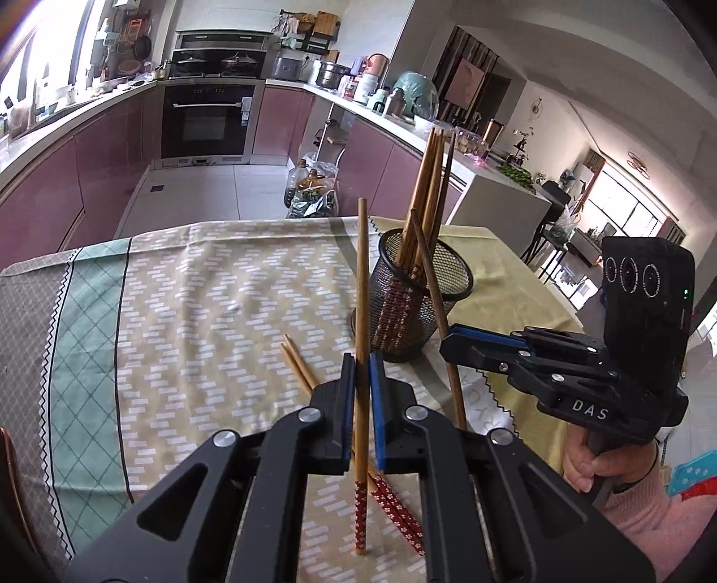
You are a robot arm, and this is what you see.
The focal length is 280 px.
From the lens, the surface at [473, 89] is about 110.7 inches away.
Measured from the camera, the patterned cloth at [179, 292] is 9.1 inches away.
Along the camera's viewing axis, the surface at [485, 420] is 9.3 inches out.
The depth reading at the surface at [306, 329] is 10.1 inches.
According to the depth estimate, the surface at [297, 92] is 71.4 inches from the camera.
